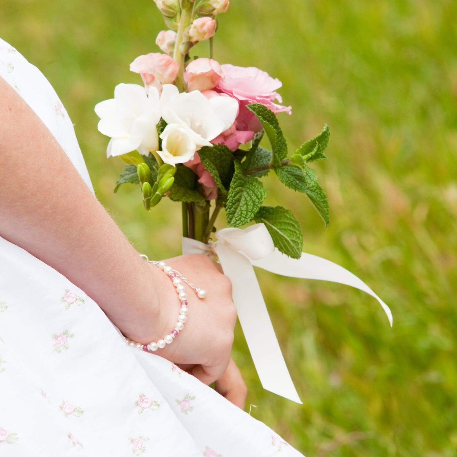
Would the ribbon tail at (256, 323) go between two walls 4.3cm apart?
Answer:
Yes
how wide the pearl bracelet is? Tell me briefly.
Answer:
Approximately 4.8cm.
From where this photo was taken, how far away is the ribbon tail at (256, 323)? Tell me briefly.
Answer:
Approximately 56.5cm.
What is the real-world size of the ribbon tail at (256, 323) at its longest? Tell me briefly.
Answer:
Maybe 11.2cm.
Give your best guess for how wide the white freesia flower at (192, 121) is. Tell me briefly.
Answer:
Around 5.2cm across.
